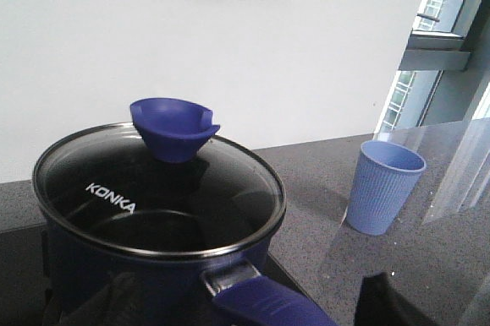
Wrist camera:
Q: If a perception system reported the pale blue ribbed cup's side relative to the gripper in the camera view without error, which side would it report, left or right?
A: right
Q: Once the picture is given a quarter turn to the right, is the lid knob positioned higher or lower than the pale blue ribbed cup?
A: higher
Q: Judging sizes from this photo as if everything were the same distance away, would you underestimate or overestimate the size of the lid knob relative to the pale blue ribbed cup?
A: overestimate
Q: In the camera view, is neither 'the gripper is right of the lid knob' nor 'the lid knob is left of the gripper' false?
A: yes
